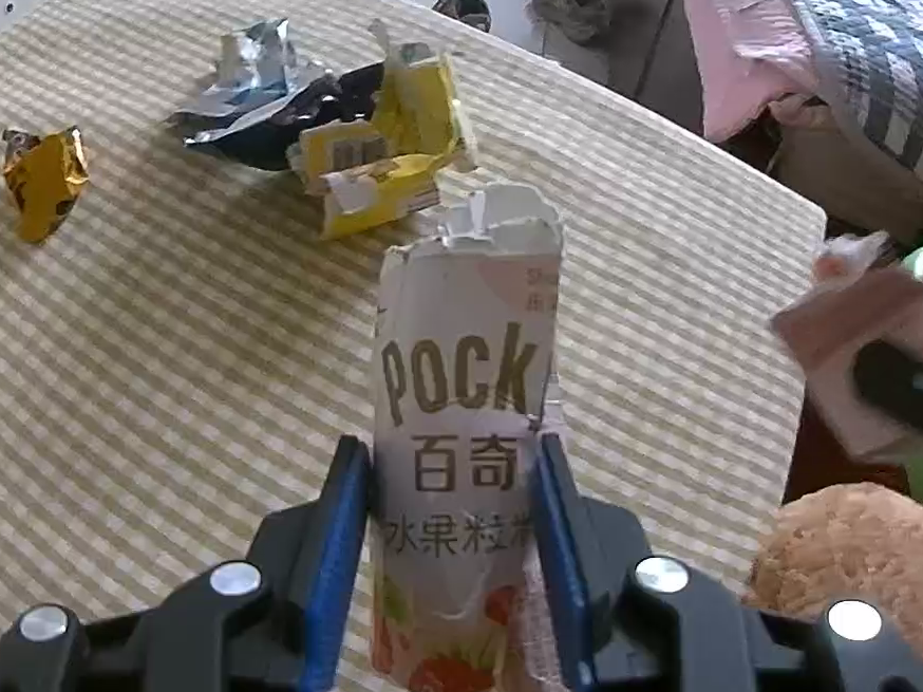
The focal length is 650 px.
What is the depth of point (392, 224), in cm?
30.5
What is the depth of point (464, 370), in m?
0.110
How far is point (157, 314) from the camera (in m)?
0.257
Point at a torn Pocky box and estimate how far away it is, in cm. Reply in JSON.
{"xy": [466, 321], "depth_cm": 11.1}
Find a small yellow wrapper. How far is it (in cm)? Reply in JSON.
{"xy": [43, 169], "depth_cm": 25.0}
